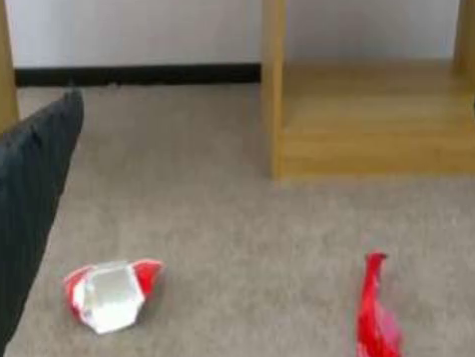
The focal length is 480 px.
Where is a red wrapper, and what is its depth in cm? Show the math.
Location: (377, 330)
Endpoints: (357, 328), (397, 328)
Apparent size = 397 - 357 = 40 px
True size: about 5.7 cm
Depth = focal length * true size / apparent size = 480 * 5.7 / 40 = 68.4 cm
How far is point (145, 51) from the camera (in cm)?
144.6
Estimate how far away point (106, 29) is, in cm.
142.7
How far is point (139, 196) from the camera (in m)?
0.995
